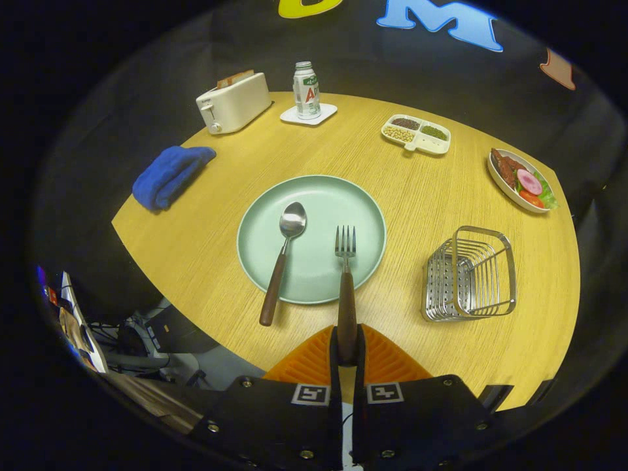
From the viewpoint of this photo, the spot at pixel (424,186) is 35 cm away.
The estimated depth of the spot at pixel (292,239) from the camera is 30 cm.
The z-distance from the camera to the spot at pixel (284,94) is 62 cm.
The distance from the spot at pixel (366,261) to the spot at pixel (191,240) is 30 cm.
The camera's distance to the spot at pixel (396,352) comes out to 10 cm.
From the viewpoint of this photo, the spot at pixel (366,261) is 27 cm away.
Seen from the camera, the spot at pixel (428,326) lies at a depth of 23 cm.
In camera coordinates, the spot at pixel (191,240) has a depth of 34 cm.
